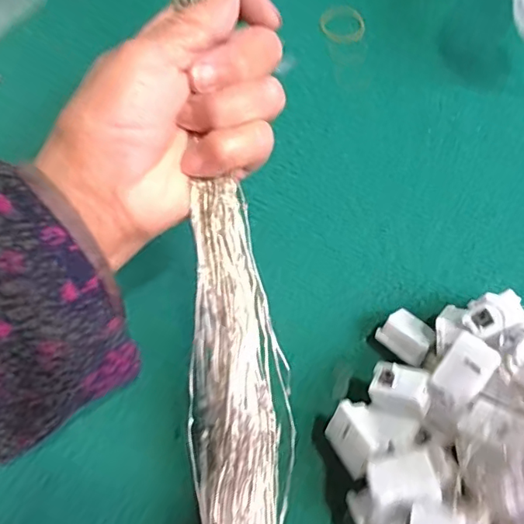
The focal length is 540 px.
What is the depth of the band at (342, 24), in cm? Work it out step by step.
Edge pixels: (319, 25), (365, 25)
True size ~ 3.3 cm
Size in the image = 365 - 319 = 46 px
Depth = focal length * true size / size in the image = 540 * 3.3 / 46 = 38.7 cm
